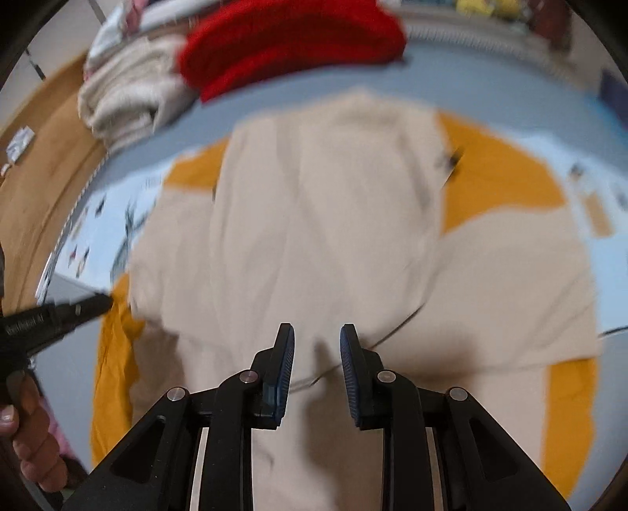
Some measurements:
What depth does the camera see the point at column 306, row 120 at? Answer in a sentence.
In camera coordinates, the point at column 306, row 120 has a depth of 0.273 m.

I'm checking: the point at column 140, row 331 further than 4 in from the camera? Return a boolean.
True

